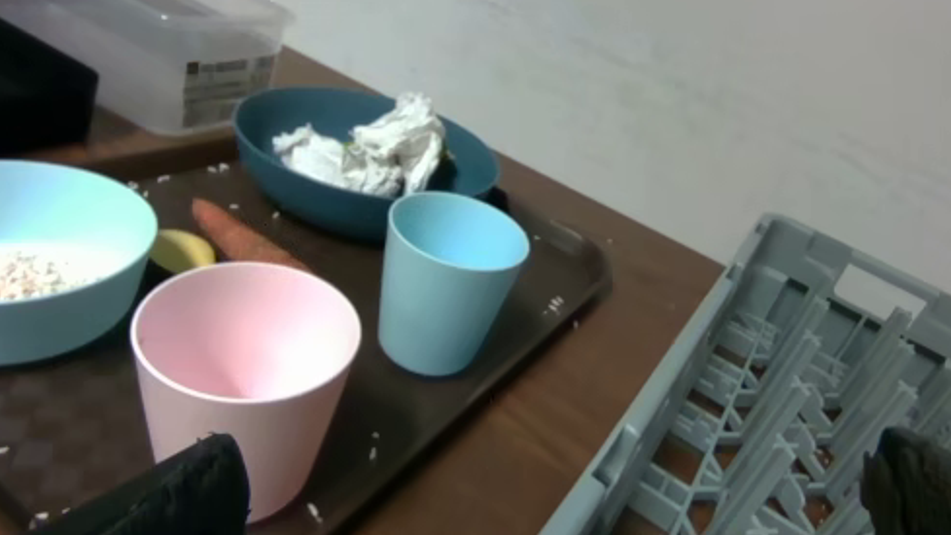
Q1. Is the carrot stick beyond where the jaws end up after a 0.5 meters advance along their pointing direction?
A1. No

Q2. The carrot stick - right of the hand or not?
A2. No

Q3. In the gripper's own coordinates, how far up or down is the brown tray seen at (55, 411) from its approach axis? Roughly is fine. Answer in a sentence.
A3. In gripper coordinates, the vertical correction needed to align with the brown tray seen at (55, 411) is 0.10 meters down.

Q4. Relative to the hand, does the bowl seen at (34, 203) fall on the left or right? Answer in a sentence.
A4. In the photo, the bowl seen at (34, 203) is found to the left of the gripper.

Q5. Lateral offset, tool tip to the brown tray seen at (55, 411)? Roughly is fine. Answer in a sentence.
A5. I need to move sideways to line up with the brown tray, and the move is 0.21 meters left.

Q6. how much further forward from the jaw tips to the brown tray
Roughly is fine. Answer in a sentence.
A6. The remaining forward travel before the fingers are even with the brown tray is 0.14 meters.

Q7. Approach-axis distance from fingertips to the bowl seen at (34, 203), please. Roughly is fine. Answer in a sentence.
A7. The bowl seen at (34, 203) lies ahead of the gripper tips, along the gripper axis, by 0.23 meters.

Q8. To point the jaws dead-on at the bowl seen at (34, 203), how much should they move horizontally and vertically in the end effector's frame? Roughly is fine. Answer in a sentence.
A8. The sideways and vertical offset from the gripper's axis to the bowl seen at (34, 203) is 0.27 meters left and 0.04 meters down.

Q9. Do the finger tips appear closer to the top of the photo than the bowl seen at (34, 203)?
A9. No.

